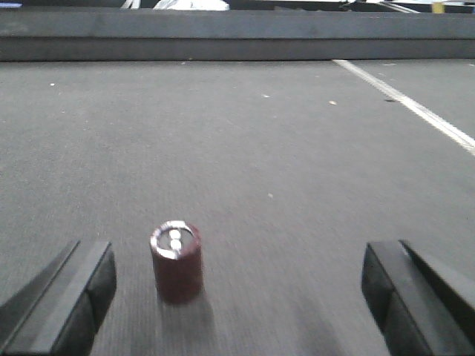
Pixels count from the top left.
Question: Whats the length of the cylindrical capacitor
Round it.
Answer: around 2 inches

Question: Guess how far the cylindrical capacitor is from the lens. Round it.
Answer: around 8 inches

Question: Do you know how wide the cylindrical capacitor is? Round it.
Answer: around 1 inch

